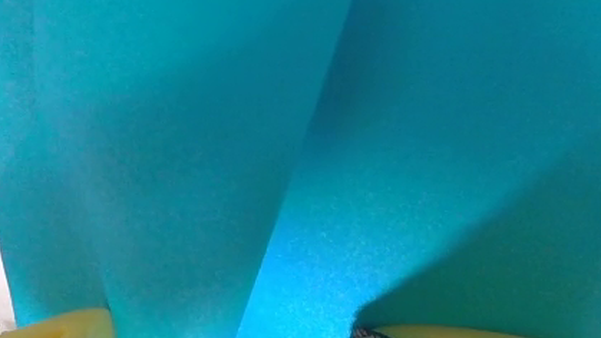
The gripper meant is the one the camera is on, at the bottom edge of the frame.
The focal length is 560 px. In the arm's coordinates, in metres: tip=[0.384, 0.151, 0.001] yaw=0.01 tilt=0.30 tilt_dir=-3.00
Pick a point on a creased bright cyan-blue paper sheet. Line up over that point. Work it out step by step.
Creased bright cyan-blue paper sheet: at (324, 52)
Going straight down, the gripper lands at: (255, 330)
Gap right in the picture ≈ 0.010 m
Gap up in the picture ≈ 0.051 m
Picture right, in the arm's axes = (cos(yaw), sin(yaw)) = (cos(0.01), sin(0.01)) = (1.000, 0.010)
Picture up, in the arm's axes = (-sin(yaw), cos(yaw)) = (-0.010, 1.000)
Move = gap right × picture right + gap up × picture up = 0.010 × (1.000, 0.010) + 0.051 × (-0.010, 1.000) = (0.009, 0.051) m
Target = tip + move = (0.384, 0.151) + (0.009, 0.051) = (0.393, 0.202) m
Length of the move = √(0.009² + 0.051²) = 0.052 m
Lined up before the move (within 0.02 m)? 0.052 ≥ 0.02, so no
